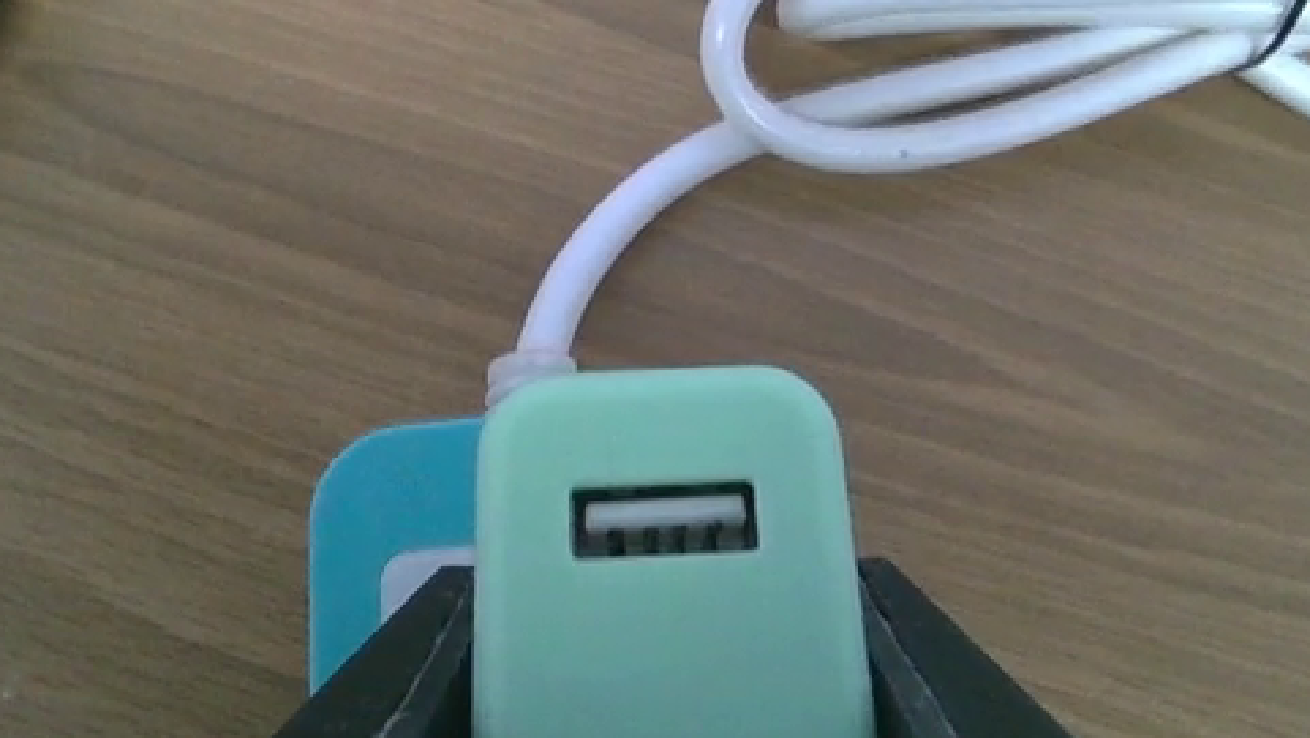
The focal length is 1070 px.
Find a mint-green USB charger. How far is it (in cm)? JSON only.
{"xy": [674, 731], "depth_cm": 7.0}
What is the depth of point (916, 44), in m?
0.18
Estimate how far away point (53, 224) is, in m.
0.16
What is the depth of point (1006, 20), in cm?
16.0
